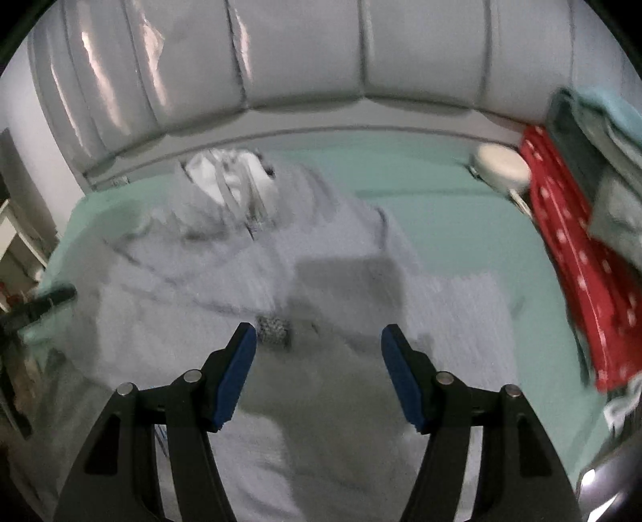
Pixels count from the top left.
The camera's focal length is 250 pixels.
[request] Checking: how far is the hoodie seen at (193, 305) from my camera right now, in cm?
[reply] 23.8 cm
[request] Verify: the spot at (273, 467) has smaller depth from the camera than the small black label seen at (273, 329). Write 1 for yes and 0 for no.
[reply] 1
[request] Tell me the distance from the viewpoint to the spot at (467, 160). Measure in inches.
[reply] 12.9 in
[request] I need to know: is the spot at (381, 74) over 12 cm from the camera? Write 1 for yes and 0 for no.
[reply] 1
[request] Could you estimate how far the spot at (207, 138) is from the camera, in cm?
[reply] 35.9 cm
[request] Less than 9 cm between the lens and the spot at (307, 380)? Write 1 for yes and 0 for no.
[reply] 0
